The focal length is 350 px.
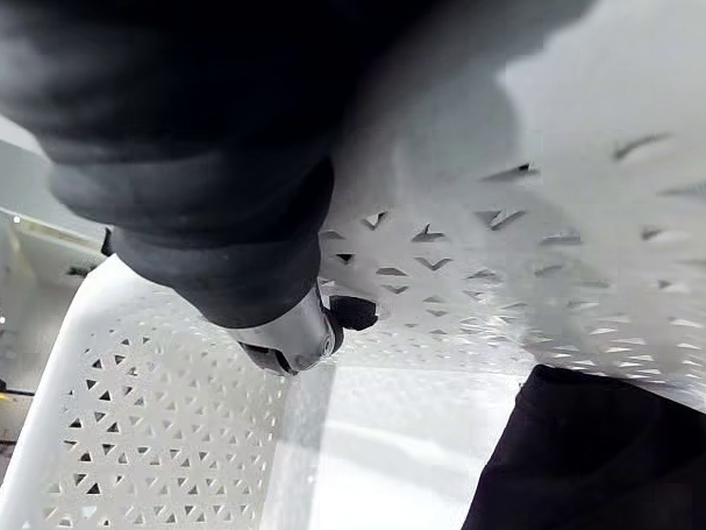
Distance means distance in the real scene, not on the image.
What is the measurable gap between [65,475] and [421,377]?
0.640ft

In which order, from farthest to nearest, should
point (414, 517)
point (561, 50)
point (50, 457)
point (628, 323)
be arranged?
point (414, 517), point (50, 457), point (628, 323), point (561, 50)

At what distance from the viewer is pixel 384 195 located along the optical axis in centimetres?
6.8

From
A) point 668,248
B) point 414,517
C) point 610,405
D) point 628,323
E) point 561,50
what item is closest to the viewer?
point 561,50

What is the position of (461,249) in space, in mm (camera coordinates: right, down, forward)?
(24, -3, 78)

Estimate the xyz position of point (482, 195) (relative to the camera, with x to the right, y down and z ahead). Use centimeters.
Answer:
(2.2, -1.2, 6.1)

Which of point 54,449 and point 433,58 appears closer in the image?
point 433,58

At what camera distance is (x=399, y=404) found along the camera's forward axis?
231 mm

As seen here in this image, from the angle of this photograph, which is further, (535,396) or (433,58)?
(535,396)

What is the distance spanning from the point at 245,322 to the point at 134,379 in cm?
15.9

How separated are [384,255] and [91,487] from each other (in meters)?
0.194

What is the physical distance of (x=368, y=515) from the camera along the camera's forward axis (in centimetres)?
22.1

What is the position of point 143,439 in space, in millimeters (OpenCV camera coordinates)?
(-116, 97, 191)

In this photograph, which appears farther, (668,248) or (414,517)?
(414,517)

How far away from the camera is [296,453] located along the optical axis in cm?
25.8

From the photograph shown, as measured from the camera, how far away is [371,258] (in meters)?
0.092

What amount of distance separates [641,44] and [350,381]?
24.6 centimetres

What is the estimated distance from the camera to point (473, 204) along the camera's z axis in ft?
0.209

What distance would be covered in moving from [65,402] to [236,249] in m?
0.178

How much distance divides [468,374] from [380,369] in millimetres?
62

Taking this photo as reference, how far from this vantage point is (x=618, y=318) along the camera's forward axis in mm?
88

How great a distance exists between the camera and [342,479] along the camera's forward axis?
23.5 centimetres

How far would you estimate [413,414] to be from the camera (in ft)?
0.739
